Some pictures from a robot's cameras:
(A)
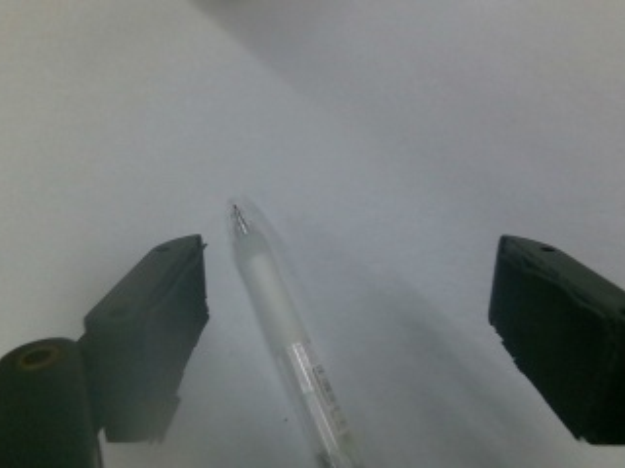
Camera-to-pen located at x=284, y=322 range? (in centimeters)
Depth: 13.8 cm.

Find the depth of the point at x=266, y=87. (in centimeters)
It's roughly 17.0 cm from the lens.

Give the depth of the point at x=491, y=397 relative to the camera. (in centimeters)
The point at x=491, y=397 sits about 12.8 cm away.

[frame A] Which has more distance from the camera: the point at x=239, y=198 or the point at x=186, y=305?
The farther one is the point at x=239, y=198.

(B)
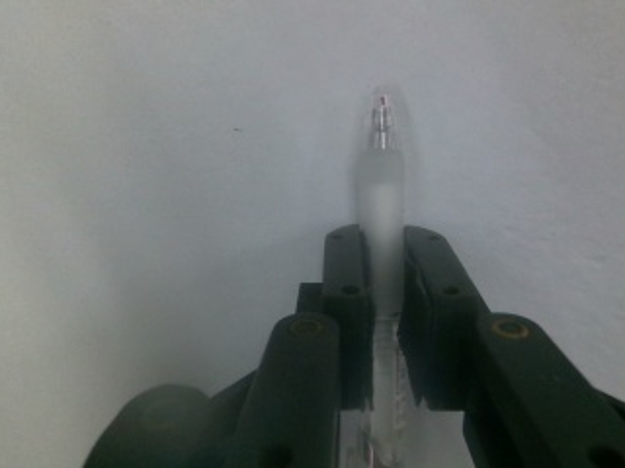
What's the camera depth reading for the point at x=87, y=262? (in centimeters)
That's 11.7 cm.

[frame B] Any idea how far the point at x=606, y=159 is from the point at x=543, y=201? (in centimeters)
About 2.0 cm apart.

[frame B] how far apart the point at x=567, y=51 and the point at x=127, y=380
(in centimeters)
Looks like 14.6 cm.

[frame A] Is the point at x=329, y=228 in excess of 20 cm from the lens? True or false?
false

